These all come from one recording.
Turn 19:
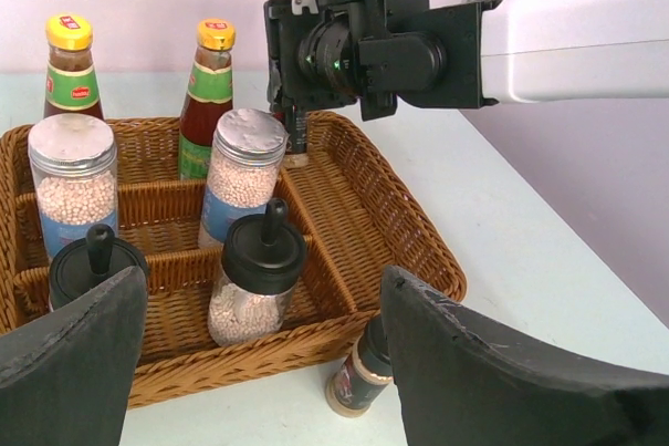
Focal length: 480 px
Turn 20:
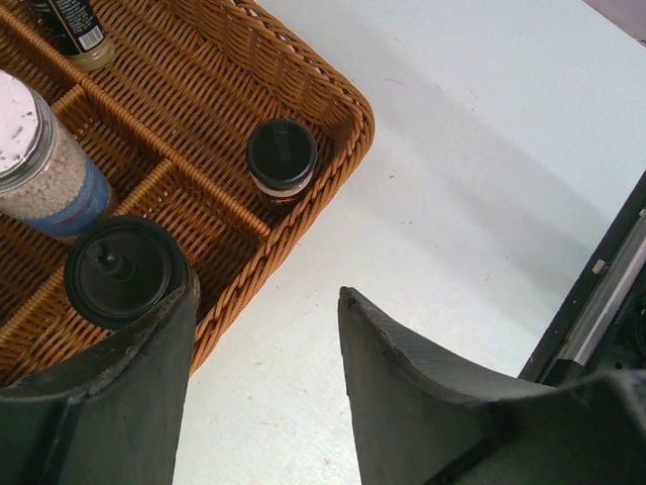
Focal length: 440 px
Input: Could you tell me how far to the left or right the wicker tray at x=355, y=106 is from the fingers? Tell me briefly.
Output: That's 6.4 centimeters right.
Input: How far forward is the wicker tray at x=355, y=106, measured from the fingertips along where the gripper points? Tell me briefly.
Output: 19.5 centimeters more.
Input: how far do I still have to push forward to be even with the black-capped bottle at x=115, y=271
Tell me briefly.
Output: 3.2 centimeters along the approach axis.
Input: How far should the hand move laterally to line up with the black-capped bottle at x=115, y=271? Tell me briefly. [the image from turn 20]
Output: 6.7 centimeters left.
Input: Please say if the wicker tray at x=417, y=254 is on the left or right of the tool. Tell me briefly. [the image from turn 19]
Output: That's right.
